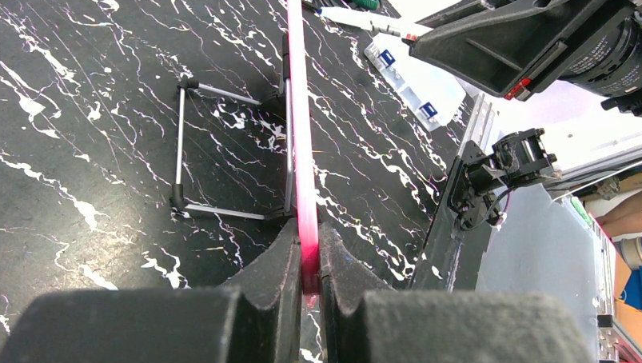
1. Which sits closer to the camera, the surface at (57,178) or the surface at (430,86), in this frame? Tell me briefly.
The surface at (57,178) sits closer.
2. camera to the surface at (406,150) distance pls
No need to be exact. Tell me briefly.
592 mm.
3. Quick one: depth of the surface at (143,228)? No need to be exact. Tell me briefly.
About 317 mm.
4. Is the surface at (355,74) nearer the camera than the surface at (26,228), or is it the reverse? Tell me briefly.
The surface at (26,228), it seems.
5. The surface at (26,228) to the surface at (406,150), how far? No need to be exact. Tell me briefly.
They're about 508 mm apart.
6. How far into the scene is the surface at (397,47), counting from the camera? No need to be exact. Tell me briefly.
It's roughly 608 mm from the lens.
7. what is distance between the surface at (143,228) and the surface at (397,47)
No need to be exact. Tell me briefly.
It comes to 502 mm.
